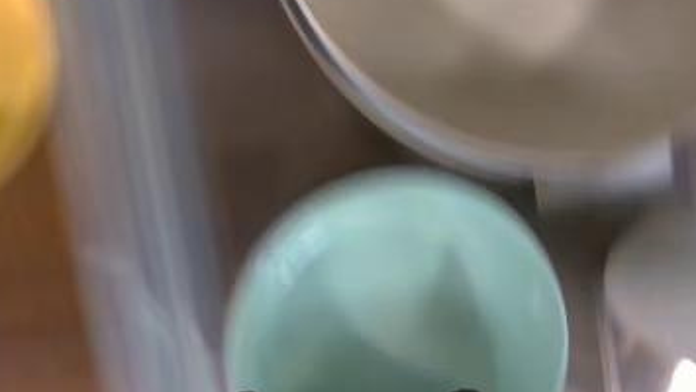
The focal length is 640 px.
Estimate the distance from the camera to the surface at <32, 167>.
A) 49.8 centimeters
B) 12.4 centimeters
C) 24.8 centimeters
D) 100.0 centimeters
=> C
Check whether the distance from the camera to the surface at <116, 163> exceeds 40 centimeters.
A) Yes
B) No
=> B
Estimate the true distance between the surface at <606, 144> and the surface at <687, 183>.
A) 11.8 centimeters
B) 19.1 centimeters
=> A
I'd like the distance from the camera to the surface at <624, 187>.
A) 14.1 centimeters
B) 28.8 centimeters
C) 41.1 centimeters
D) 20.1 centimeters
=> B
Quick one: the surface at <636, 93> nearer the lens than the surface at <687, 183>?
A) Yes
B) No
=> A
